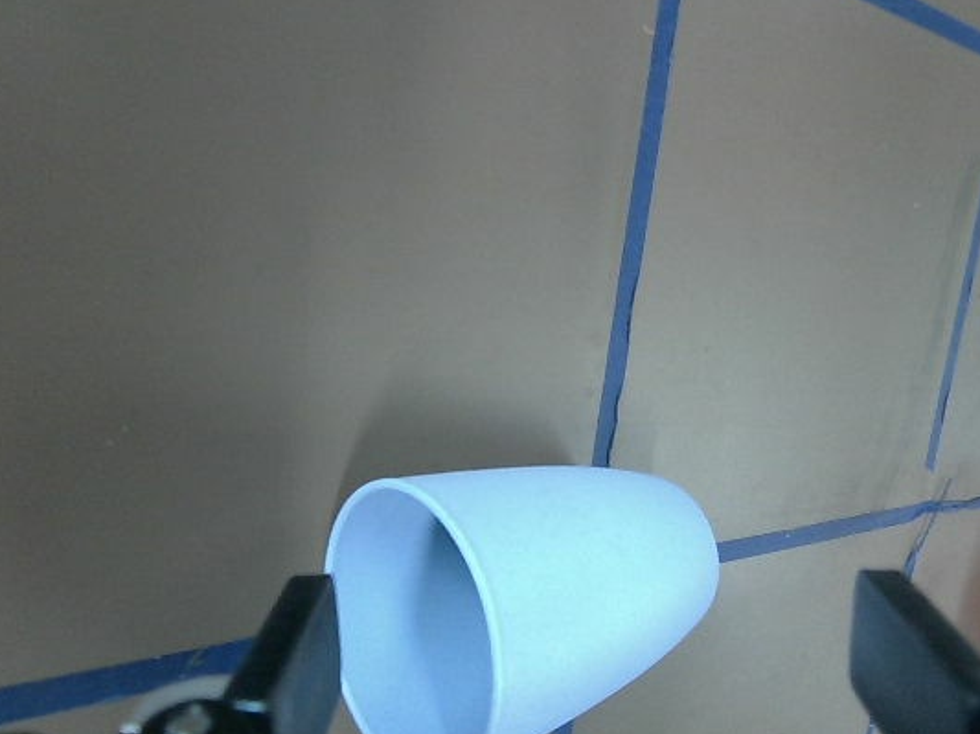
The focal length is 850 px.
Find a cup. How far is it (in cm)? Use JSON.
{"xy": [506, 596], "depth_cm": 19.1}
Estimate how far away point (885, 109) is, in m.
0.37
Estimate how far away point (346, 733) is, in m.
0.26
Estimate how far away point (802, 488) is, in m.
0.39
